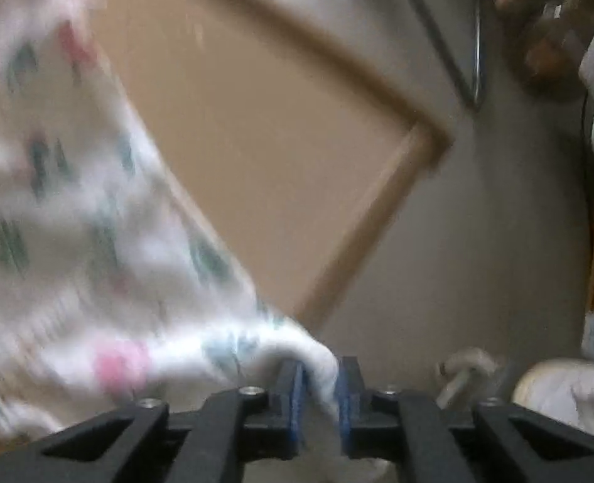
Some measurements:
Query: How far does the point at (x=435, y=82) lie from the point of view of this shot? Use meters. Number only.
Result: 0.865
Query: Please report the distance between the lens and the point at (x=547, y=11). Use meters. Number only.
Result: 0.853
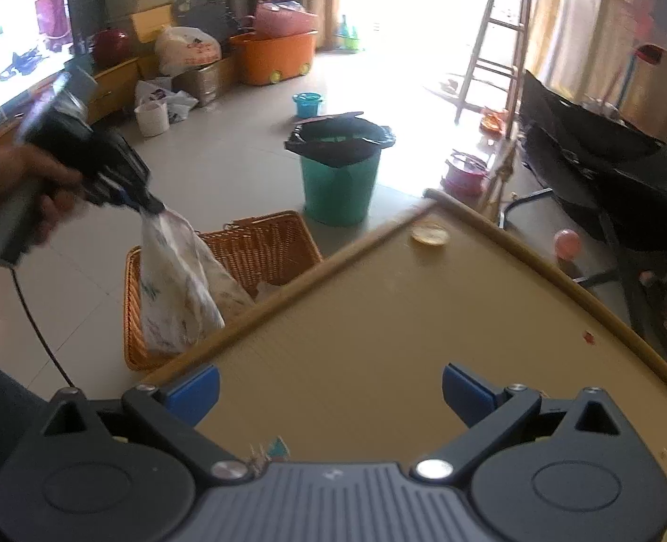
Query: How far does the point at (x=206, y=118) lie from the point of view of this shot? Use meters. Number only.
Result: 1.565
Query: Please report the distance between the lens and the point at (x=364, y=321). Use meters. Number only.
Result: 0.251
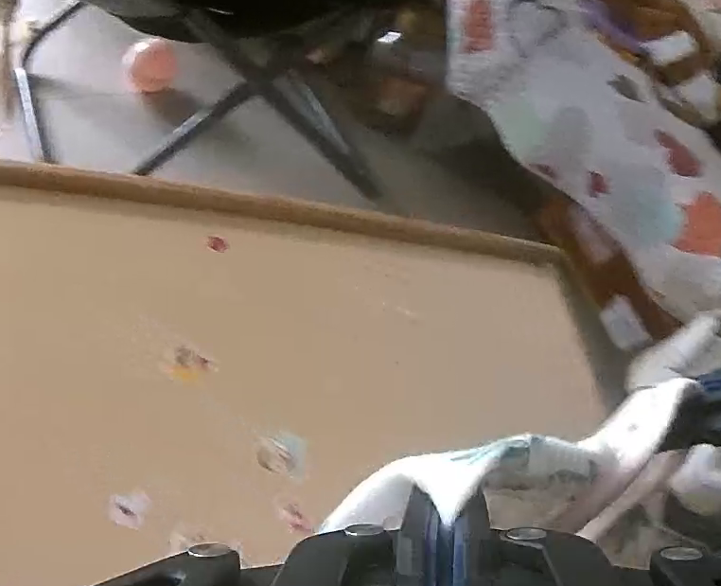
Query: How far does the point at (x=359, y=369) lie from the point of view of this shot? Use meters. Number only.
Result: 0.434
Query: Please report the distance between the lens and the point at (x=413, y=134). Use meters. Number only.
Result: 1.441
